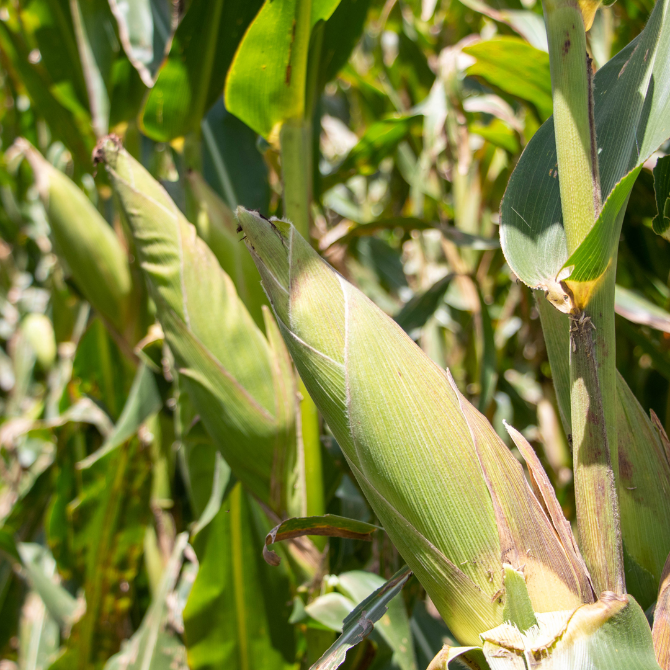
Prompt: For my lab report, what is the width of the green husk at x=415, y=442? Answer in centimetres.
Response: 6.1 cm

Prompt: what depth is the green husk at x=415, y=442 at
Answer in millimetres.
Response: 362 mm

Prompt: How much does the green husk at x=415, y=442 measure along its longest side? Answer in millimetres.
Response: 230 mm

